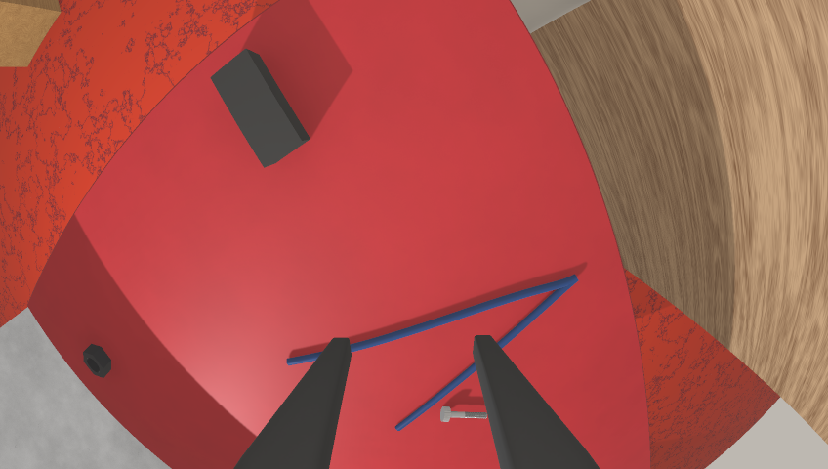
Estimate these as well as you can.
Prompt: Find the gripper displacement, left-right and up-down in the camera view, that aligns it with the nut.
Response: 330mm to the left; 125mm down

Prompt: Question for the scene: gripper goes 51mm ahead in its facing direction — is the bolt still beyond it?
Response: yep

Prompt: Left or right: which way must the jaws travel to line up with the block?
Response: left

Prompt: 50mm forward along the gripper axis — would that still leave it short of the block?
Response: yep

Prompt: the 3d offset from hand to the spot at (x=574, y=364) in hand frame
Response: 151mm to the right; 128mm down; 117mm forward

